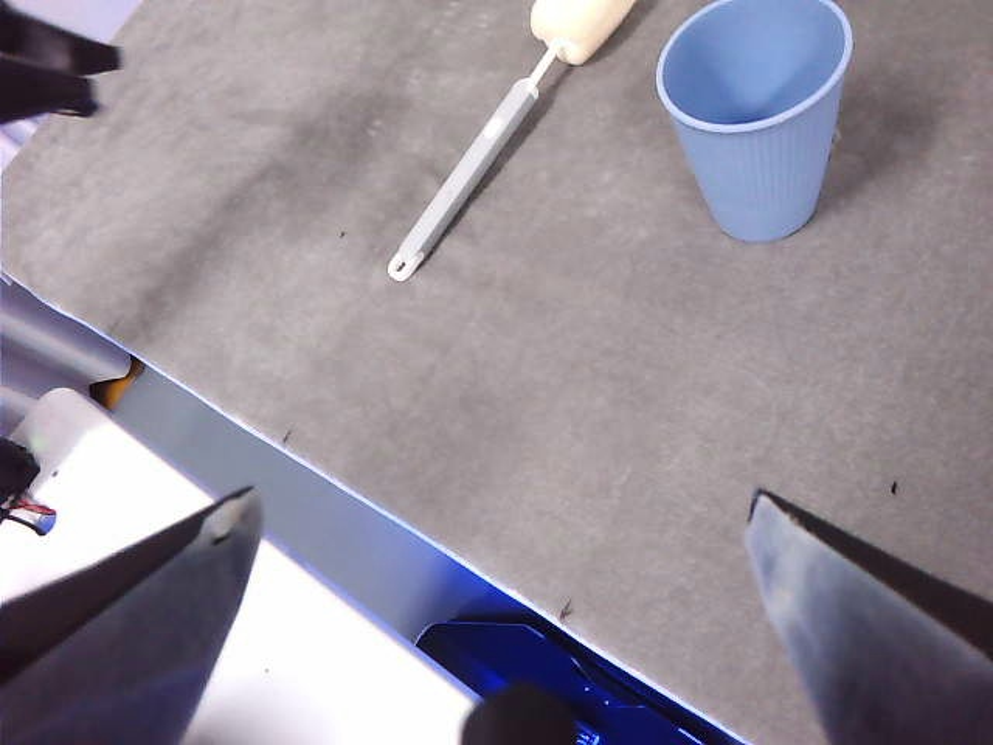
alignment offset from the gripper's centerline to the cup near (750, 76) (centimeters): 12 to the right, then 8 up
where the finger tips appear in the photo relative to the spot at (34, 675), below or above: above
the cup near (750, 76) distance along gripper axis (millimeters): 269
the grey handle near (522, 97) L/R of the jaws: right
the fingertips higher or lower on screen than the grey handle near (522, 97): lower
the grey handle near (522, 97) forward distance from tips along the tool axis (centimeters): 40
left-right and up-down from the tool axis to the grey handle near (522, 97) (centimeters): 1 to the right, then 7 up
